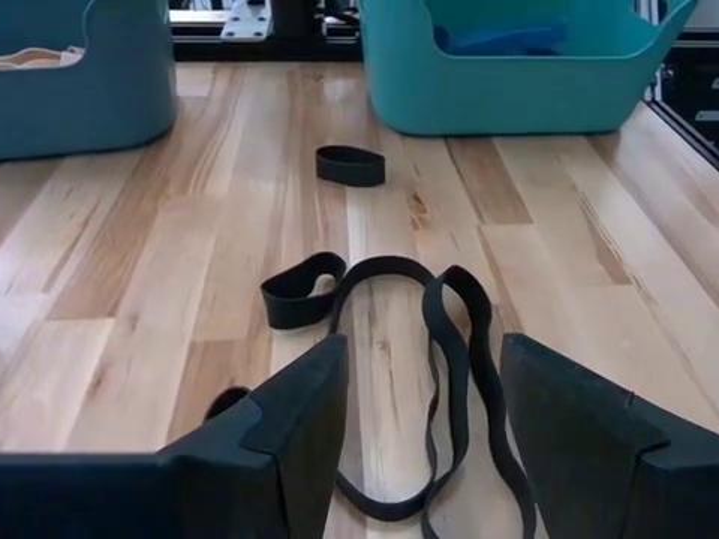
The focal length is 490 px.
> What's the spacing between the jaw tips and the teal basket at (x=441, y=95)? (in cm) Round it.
33
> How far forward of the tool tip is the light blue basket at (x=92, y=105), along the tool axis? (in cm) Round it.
28
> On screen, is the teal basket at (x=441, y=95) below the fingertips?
no
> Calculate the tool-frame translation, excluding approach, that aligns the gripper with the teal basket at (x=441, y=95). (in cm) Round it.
right 3 / up 6
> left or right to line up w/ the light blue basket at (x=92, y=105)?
left
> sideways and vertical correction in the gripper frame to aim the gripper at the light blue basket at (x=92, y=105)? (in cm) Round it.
left 23 / up 5
